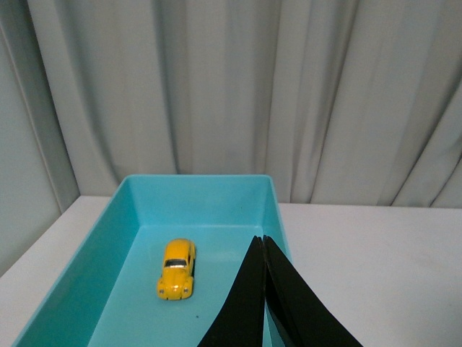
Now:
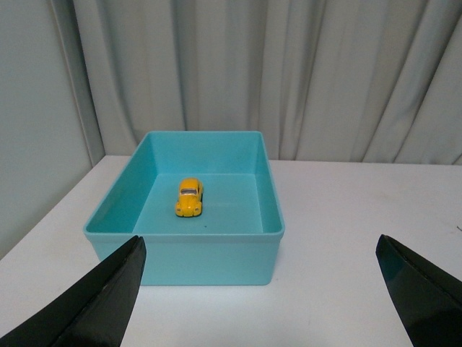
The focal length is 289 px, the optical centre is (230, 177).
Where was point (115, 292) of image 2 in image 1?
on the gripper
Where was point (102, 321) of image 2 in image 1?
on the gripper
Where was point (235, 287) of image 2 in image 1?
hidden
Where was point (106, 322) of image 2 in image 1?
on the gripper
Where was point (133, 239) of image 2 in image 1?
on the gripper
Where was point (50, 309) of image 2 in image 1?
on the gripper
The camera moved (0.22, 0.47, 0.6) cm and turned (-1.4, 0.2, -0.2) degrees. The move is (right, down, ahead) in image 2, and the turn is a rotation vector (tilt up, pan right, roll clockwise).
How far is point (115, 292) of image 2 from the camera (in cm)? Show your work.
Match in image 1: it moves with the camera, so can't triangulate
Depth ≈ 7.9 cm
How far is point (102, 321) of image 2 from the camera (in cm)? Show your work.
Match in image 1: it moves with the camera, so can't triangulate
Depth ≈ 7.4 cm
